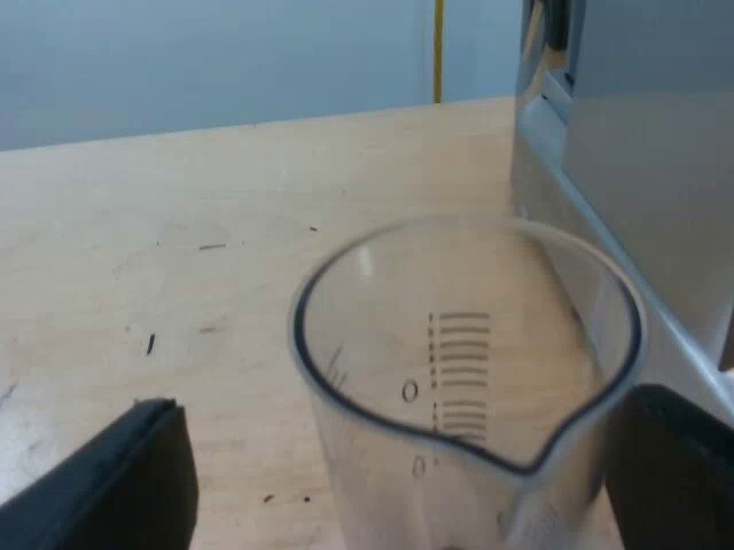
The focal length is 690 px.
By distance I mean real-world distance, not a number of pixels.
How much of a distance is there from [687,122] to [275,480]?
157 mm

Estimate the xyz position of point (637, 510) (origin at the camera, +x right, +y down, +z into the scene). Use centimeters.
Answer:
(4.0, 3.3, 10.7)

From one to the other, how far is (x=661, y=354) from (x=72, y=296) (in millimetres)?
239

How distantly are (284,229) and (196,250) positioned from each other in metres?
0.043

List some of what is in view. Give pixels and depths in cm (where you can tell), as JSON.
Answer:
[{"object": "espresso machine", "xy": [618, 172], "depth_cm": 22.1}, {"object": "clear measuring glass", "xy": [458, 379]}]

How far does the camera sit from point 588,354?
0.827 ft

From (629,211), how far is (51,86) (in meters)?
0.731

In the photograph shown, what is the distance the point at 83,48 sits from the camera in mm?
753

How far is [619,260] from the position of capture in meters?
0.221

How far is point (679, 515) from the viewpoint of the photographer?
0.309 feet

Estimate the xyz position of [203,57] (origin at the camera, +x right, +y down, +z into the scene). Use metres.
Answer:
(-0.192, -0.261, 0.778)

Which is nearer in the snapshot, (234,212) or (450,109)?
(234,212)

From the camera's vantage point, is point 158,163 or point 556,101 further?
point 158,163

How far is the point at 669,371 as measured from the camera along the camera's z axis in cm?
19.8

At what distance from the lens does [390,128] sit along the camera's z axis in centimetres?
42.9

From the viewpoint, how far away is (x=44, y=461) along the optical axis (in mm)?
231

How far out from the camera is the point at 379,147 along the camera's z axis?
409 millimetres

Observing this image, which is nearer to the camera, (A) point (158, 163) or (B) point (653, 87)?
(B) point (653, 87)
